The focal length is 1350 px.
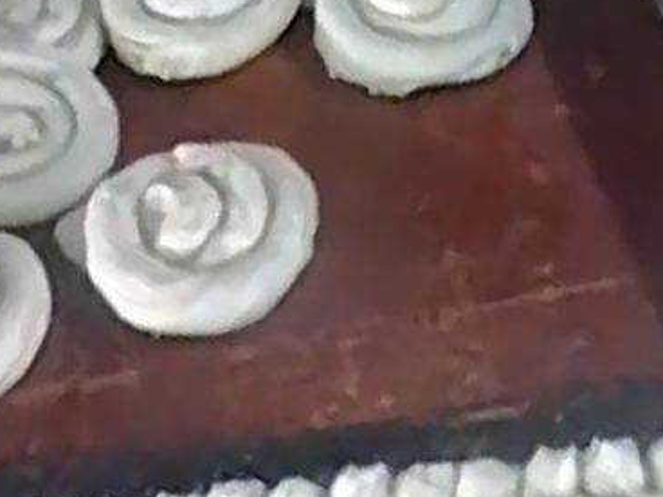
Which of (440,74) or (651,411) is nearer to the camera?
(651,411)

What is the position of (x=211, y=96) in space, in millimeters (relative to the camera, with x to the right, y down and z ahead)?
(-63, -81, 716)

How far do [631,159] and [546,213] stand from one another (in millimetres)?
52

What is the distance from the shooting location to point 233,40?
71.6cm

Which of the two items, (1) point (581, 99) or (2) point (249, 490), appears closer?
(2) point (249, 490)

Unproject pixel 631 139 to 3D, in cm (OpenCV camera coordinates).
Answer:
(15.0, -5.5, 66.7)

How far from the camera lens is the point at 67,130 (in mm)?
697

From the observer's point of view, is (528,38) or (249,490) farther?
(528,38)

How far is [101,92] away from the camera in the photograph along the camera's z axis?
0.72 m

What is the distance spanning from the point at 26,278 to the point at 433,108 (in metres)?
0.22

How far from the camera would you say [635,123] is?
2.210ft

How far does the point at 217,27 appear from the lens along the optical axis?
0.72 meters

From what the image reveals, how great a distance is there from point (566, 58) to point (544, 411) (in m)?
0.22

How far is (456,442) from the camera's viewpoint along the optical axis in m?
0.57

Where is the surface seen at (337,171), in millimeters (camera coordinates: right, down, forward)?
(3, -39, 680)

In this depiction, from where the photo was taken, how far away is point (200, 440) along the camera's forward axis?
590mm

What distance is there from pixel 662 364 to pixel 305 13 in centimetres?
27.9

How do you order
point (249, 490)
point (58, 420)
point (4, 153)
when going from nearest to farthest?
point (249, 490)
point (58, 420)
point (4, 153)

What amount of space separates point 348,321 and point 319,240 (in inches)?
1.87

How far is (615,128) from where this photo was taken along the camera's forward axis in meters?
0.67

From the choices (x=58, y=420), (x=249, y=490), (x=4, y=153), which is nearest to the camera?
(x=249, y=490)

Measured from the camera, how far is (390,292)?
0.63m
